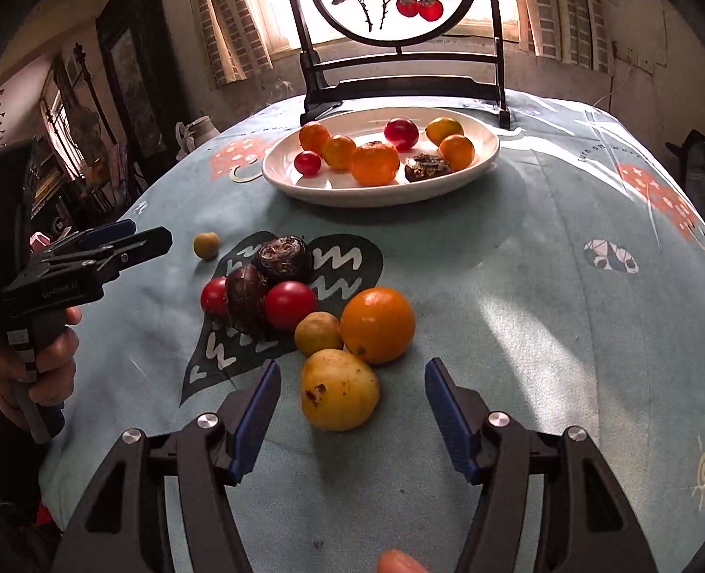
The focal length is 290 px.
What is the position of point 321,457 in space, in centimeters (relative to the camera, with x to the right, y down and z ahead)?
(-1.5, 8.3, 12.0)

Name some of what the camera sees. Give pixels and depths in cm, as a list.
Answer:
- white oval plate (479, 167): 19.9 cm
- large yellow fruit (339, 390): 11.2 cm
- lone small yellow fruit (206, 245): 23.5 cm

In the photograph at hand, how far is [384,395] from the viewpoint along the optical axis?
0.442 feet

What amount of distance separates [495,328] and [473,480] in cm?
9.9

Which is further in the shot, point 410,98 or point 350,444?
point 410,98

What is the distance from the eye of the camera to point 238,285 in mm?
155

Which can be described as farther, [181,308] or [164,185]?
[164,185]

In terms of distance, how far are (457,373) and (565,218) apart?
0.165 m

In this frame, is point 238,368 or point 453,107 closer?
point 238,368

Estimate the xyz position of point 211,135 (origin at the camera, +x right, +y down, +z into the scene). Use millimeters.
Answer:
(-542, -583, 892)

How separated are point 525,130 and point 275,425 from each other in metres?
0.446

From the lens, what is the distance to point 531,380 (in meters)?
0.117

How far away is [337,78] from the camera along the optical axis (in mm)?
946

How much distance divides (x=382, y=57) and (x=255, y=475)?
1.844 feet

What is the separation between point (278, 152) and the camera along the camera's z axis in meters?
0.307

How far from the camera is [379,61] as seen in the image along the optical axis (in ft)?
1.248

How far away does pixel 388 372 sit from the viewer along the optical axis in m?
0.143

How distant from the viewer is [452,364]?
0.445 feet
